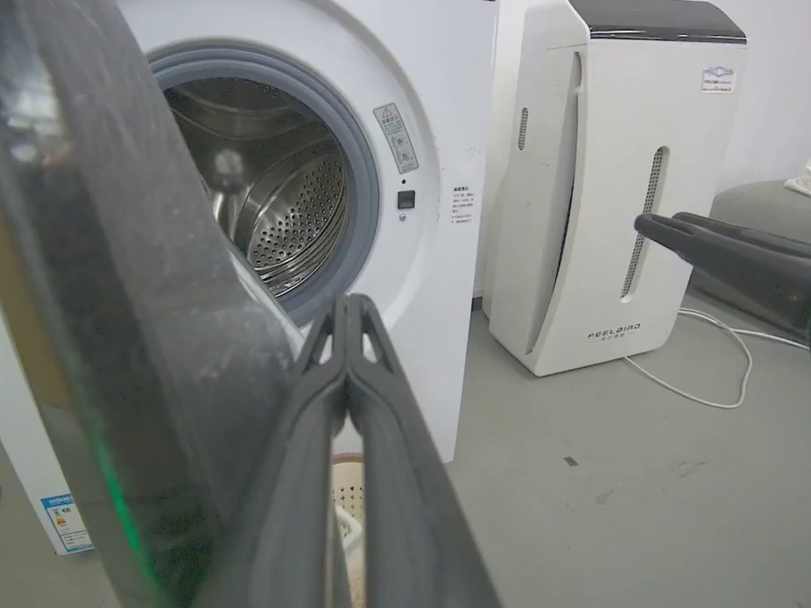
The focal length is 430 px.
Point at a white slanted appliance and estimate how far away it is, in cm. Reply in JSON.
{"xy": [616, 197], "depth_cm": 78.2}
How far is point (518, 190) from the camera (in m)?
0.906
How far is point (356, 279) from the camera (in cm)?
55.3
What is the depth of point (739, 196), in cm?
119.1
